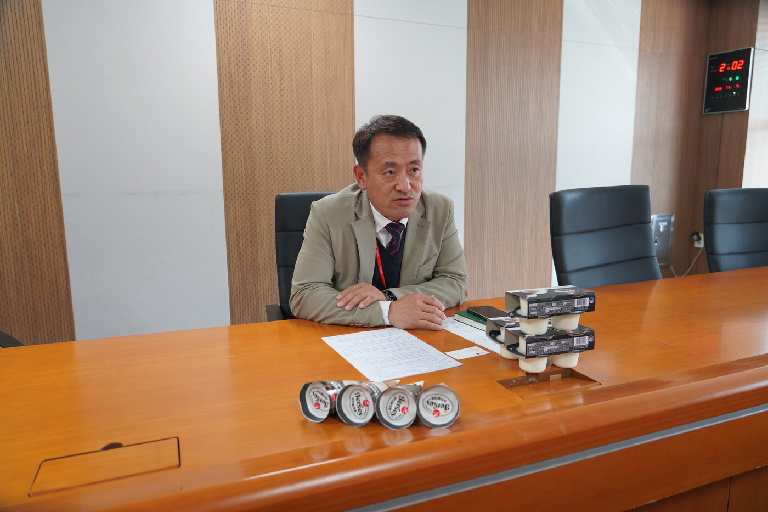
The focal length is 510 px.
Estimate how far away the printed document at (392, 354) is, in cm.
116.3
